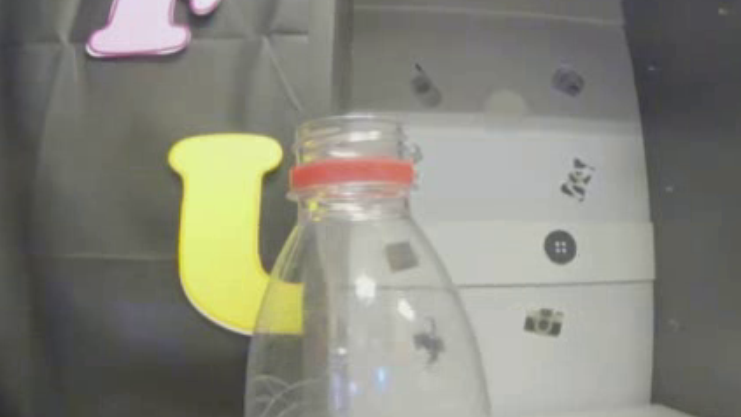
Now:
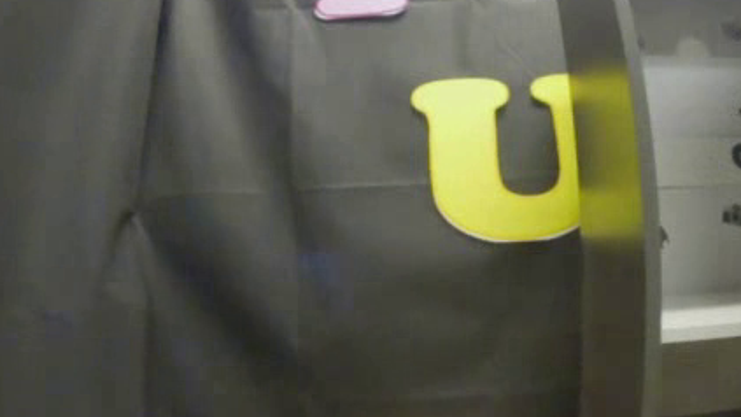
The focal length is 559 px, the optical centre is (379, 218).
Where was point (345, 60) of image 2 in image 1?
[106, 106]
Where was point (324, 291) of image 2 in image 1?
[55, 374]
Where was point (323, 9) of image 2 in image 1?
[95, 45]
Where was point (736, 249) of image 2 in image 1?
[542, 366]
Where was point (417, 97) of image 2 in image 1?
[176, 153]
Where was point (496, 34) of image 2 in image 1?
[284, 81]
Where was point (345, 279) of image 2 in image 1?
[76, 363]
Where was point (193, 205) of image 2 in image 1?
out of view
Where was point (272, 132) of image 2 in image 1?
[17, 184]
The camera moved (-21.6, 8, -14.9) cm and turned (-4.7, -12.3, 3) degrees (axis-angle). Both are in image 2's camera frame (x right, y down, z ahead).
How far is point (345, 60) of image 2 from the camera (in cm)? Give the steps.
Match in image 1: (106, 106)
Lens distortion: too large to triangulate
Estimated depth ≈ 102.6 cm
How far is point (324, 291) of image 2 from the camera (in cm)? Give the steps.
Match in image 1: (55, 374)
Lens distortion: too large to triangulate
Estimated depth ≈ 97.7 cm
